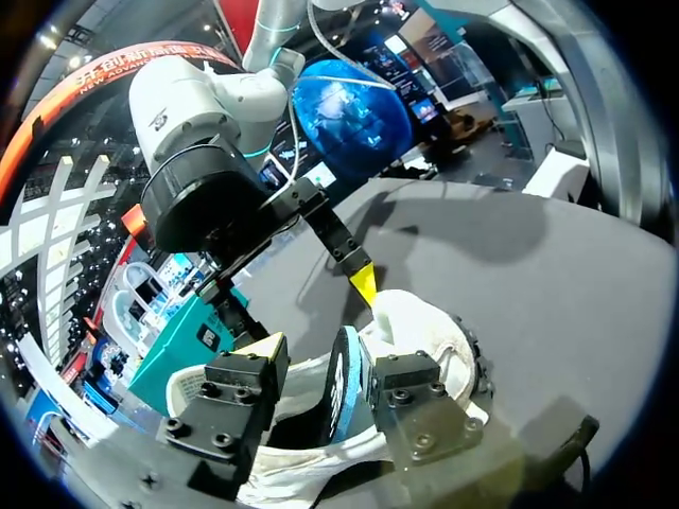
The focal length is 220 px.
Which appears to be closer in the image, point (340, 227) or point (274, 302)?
point (340, 227)

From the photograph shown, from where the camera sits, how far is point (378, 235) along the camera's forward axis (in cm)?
45.0

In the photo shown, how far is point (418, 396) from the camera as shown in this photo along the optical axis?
61mm

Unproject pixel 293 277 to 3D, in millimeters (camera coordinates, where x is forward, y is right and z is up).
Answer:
(587, -98, -66)

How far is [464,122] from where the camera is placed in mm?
2713

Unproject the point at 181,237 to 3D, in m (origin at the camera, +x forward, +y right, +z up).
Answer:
(0.109, -0.086, 0.009)

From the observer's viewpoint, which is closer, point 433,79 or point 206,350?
point 206,350

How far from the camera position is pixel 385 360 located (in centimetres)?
8.4

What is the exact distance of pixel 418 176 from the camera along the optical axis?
102.72 inches

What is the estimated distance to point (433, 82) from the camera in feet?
11.50

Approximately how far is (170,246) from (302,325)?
29.6cm

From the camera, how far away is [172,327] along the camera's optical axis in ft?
2.00

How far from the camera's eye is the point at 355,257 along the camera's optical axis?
0.16m

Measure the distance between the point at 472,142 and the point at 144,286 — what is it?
7.10 meters

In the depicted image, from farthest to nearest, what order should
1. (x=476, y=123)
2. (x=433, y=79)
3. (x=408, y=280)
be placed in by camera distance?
(x=433, y=79)
(x=476, y=123)
(x=408, y=280)

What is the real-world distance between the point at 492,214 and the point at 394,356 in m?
0.28

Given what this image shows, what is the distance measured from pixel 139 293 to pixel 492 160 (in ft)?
22.57

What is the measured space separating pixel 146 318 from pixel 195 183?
19.018 ft

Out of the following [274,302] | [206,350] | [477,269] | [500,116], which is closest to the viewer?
[477,269]

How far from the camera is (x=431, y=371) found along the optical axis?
0.228ft

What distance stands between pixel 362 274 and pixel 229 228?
0.326 feet

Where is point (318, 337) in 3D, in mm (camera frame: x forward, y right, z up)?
(317, -17, -127)

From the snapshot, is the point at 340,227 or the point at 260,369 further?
the point at 340,227
